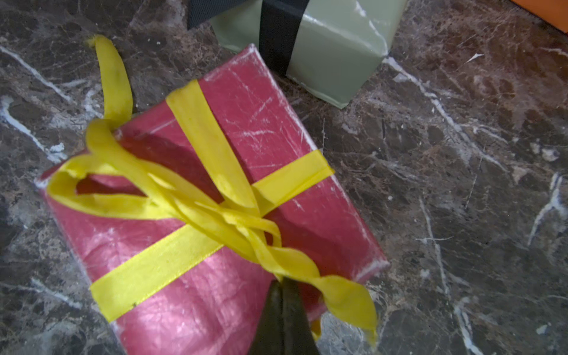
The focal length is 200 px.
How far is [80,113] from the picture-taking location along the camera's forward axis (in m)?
0.17

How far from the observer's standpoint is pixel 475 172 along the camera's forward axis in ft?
0.60

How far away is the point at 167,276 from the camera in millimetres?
94

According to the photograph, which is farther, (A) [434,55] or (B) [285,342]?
(A) [434,55]

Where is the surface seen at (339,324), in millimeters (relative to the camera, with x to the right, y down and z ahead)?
(48, 119, 170)

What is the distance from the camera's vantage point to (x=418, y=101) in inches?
7.34

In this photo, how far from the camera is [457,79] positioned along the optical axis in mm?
190

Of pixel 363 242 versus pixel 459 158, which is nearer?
pixel 363 242

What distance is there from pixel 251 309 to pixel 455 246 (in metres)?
0.19

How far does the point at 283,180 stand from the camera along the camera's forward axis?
100mm

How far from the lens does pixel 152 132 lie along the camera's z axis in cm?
10.0

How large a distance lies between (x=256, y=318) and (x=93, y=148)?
0.341 feet

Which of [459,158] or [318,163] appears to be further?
[459,158]

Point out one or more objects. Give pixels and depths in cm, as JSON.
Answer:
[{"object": "dark red gift box", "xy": [190, 295], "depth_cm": 9.4}, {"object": "yellow ribbon bow", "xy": [243, 218], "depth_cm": 9.1}]

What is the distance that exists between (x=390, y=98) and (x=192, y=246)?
197 mm

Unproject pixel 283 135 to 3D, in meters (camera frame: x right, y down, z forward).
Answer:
(0.000, -0.019, 0.102)

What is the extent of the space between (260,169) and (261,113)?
0.089 feet

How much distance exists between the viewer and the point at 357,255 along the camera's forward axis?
0.10 m
